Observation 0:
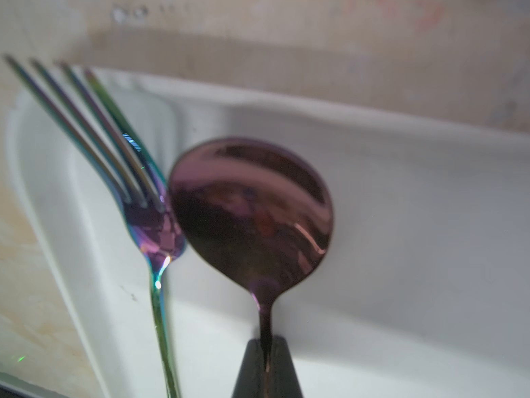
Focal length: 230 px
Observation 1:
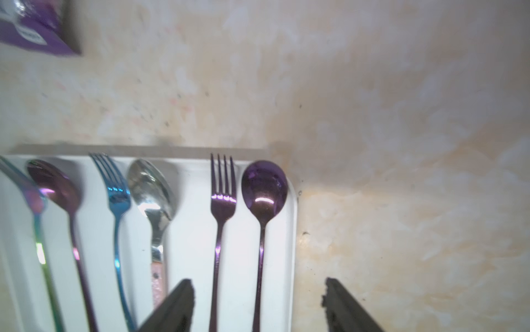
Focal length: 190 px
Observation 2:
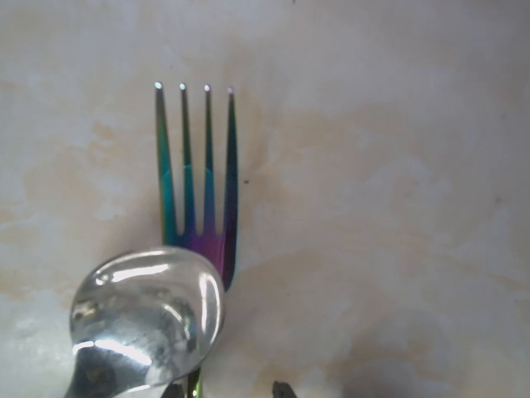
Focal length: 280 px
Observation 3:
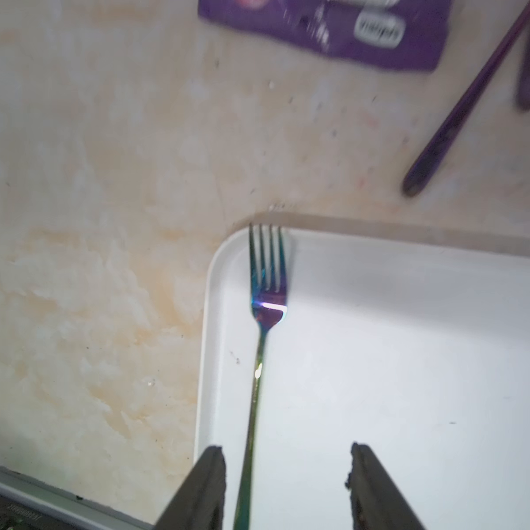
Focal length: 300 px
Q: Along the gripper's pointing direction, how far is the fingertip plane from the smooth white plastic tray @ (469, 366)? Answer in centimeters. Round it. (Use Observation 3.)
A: 6
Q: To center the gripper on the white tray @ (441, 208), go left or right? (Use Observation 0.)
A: right
